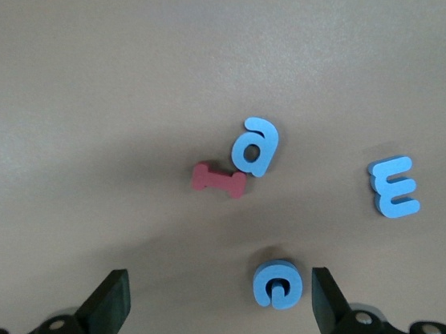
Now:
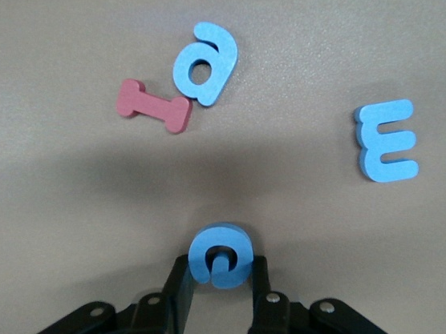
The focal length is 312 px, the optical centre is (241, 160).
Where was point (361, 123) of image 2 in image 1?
[374, 177]
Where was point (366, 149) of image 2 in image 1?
[379, 195]
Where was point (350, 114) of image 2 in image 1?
[365, 168]
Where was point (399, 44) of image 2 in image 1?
[397, 114]
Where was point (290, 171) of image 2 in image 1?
[323, 215]
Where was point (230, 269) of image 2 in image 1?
[285, 295]
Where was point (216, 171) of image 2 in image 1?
[268, 221]
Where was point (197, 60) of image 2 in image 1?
[249, 145]
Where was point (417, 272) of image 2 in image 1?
[426, 279]
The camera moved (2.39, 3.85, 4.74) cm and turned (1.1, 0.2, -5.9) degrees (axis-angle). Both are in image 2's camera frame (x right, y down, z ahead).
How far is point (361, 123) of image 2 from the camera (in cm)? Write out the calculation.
Same point in image 1: (374, 177)
Lens distortion: small
Without the rotation = (374, 177) rotated by (-1.1, -0.2, 5.9) degrees = (370, 197)
Parallax in y = 197 - 123 = 74 px
Pixels from centre = 197 - 160 = 37 px
Depth = (focal length × move down - pixels from centre × move ahead) / parallax = (312 × 3.85 - 37 × 4.74) / 74 = (1201.2 - 175.38) / 74 = 1025.82 / 74 = 13.9 cm
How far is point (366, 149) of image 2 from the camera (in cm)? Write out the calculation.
Same point in image 1: (379, 195)
Lens distortion: small
Without the rotation = (379, 195) rotated by (-1.1, -0.2, 5.9) degrees = (373, 215)
Parallax in y = 215 - 149 = 66 px
Pixels from centre = 215 - 160 = 55 px
Depth = (focal length × move down - pixels from centre × move ahead) / parallax = (312 × 3.85 - 55 × 4.74) / 66 = (1201.2 - 260.7) / 66 = 940.5 / 66 = 14.2 cm
